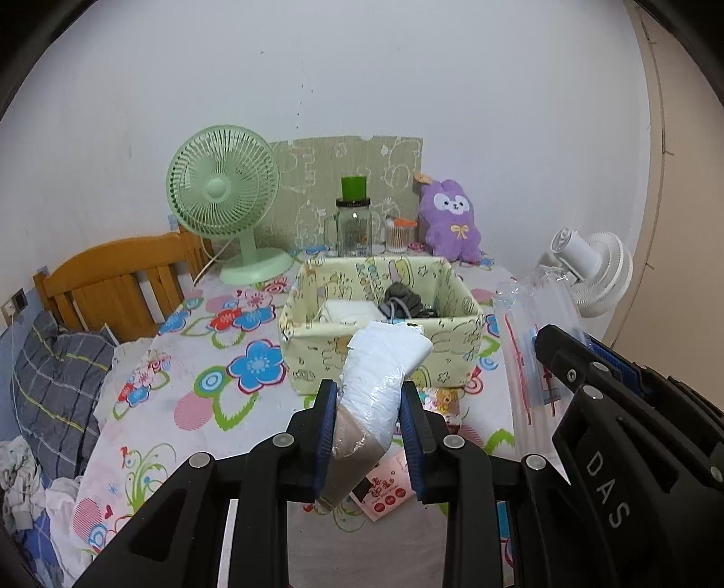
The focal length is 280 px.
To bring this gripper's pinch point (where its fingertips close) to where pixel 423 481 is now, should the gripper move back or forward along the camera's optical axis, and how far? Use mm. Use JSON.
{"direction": "back", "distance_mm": 66}

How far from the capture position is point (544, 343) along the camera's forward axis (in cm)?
10.8

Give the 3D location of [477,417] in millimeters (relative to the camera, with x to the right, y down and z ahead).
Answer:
(118, 106, 261)

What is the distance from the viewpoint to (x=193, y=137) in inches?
12.97

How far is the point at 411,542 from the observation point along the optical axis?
161 millimetres

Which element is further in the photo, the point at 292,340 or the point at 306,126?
the point at 306,126

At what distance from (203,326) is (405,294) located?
0.33 metres

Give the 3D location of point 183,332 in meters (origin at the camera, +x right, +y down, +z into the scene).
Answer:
(-0.304, 0.027, 0.394)

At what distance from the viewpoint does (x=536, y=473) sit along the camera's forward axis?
57 millimetres

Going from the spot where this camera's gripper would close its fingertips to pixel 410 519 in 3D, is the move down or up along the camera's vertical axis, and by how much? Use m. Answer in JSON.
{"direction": "down", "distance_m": 0.129}

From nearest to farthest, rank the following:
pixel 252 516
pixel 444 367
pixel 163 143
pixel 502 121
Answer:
pixel 252 516, pixel 444 367, pixel 163 143, pixel 502 121

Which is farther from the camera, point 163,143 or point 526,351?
point 163,143

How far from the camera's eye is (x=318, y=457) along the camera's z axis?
2.83 inches

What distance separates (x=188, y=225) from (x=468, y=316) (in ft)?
1.62

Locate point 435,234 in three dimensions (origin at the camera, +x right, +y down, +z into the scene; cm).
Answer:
(15.6, -18.1, 59.0)

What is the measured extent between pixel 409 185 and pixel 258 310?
1.552 ft

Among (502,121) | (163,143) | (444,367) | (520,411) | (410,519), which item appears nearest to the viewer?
(520,411)

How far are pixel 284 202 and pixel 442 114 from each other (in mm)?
457

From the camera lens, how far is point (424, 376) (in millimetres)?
278

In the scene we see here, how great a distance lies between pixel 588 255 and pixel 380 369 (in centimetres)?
81.1

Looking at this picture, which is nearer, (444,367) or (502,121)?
(444,367)

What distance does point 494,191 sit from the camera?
25.96 inches

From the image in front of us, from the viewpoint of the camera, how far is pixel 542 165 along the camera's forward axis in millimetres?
615

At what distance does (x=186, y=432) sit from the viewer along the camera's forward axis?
240mm

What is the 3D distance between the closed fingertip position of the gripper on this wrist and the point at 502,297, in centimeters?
9.1

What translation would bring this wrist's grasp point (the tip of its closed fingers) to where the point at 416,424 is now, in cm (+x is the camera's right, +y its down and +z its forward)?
(1.7, 0.1, -4.5)

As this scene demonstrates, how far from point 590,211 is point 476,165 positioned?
0.52 m
